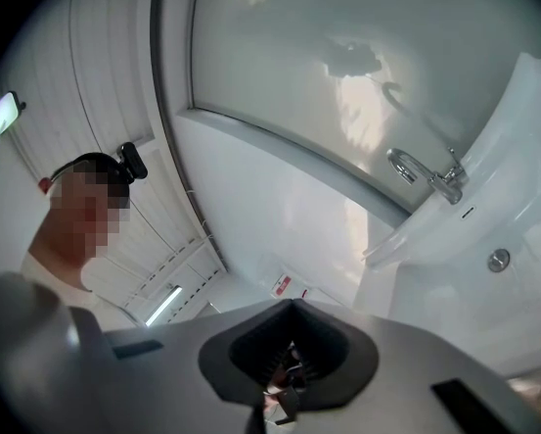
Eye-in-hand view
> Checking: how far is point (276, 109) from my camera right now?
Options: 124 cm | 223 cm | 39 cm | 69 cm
69 cm
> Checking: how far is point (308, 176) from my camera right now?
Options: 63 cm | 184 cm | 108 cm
63 cm
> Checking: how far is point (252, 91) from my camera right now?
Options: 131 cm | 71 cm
71 cm
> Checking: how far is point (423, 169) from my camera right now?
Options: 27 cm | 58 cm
27 cm
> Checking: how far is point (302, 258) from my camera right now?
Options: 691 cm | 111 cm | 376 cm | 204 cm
111 cm
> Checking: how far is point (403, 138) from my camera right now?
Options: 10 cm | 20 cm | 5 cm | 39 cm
39 cm
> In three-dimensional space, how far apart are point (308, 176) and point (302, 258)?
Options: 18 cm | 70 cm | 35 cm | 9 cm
70 cm
